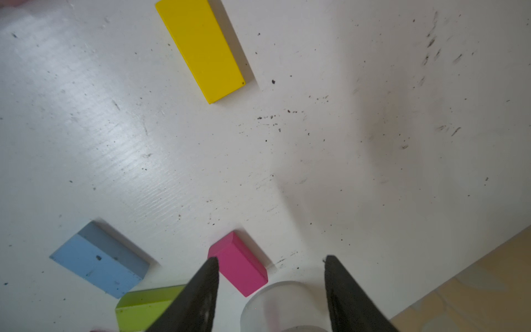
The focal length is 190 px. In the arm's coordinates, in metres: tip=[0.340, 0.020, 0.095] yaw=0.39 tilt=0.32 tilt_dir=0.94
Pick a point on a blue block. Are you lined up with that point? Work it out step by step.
Blue block: pixel (93, 255)
Where the gripper would land: (245, 191)
Error right in the picture ≈ -0.122 m
Error up in the picture ≈ -0.031 m
Picture right, in the arm's axes = (cos(yaw), sin(yaw)) = (cos(0.39), sin(0.39)) = (0.925, 0.380)
Picture up, in the arm's axes = (-sin(yaw), cos(yaw)) = (-0.380, 0.925)
Move = error right × picture right + error up × picture up = -0.122 × (0.925, 0.380) + (-0.031) × (-0.380, 0.925) = (-0.101, -0.075) m
Goal = tip + move = (0.340, 0.020) + (-0.101, -0.075) = (0.239, -0.055) m
Distance to move = √((-0.101)² + (-0.075)²) = 0.126 m
Lined up (within 0.02 m)? 0.126 ≥ 0.02, so no
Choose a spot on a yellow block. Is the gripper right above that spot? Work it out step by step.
Yellow block: pixel (189, 17)
Where the gripper would land: (245, 191)
Error right in the picture ≈ -0.035 m
Error up in the picture ≈ 0.123 m
Picture right, in the arm's axes = (cos(yaw), sin(yaw)) = (cos(0.39), sin(0.39)) = (0.925, 0.380)
Picture up, in the arm's axes = (-sin(yaw), cos(yaw)) = (-0.380, 0.925)
Move = error right × picture right + error up × picture up = -0.035 × (0.925, 0.380) + 0.123 × (-0.380, 0.925) = (-0.079, 0.100) m
Goal = tip + move = (0.340, 0.020) + (-0.079, 0.100) = (0.261, 0.120) m
Distance to move = √((-0.079)² + 0.100²) = 0.127 m
Lined up (within 0.02 m)? 0.127 ≥ 0.02, so no
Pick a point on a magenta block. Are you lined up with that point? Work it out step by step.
Magenta block: pixel (242, 269)
Where the gripper would land: (245, 191)
Error right in the picture ≈ -0.009 m
Error up in the picture ≈ -0.066 m
Picture right, in the arm's axes = (cos(yaw), sin(yaw)) = (cos(0.39), sin(0.39)) = (0.925, 0.380)
Picture up, in the arm's axes = (-sin(yaw), cos(yaw)) = (-0.380, 0.925)
Move = error right × picture right + error up × picture up = -0.009 × (0.925, 0.380) + (-0.066) × (-0.380, 0.925) = (0.017, -0.064) m
Goal = tip + move = (0.340, 0.020) + (0.017, -0.064) = (0.357, -0.044) m
Distance to move = √(0.017² + (-0.064)²) = 0.066 m
Lined up (within 0.02 m)? 0.066 ≥ 0.02, so no
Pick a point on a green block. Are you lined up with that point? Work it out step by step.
Green block: pixel (141, 306)
Where the gripper would land: (245, 191)
Error right in the picture ≈ -0.099 m
Error up in the picture ≈ -0.088 m
Picture right, in the arm's axes = (cos(yaw), sin(yaw)) = (cos(0.39), sin(0.39)) = (0.925, 0.380)
Picture up, in the arm's axes = (-sin(yaw), cos(yaw)) = (-0.380, 0.925)
Move = error right × picture right + error up × picture up = -0.099 × (0.925, 0.380) + (-0.088) × (-0.380, 0.925) = (-0.058, -0.119) m
Goal = tip + move = (0.340, 0.020) + (-0.058, -0.119) = (0.282, -0.099) m
Distance to move = √((-0.058)² + (-0.119)²) = 0.132 m
Lined up (within 0.02 m)? 0.132 ≥ 0.02, so no
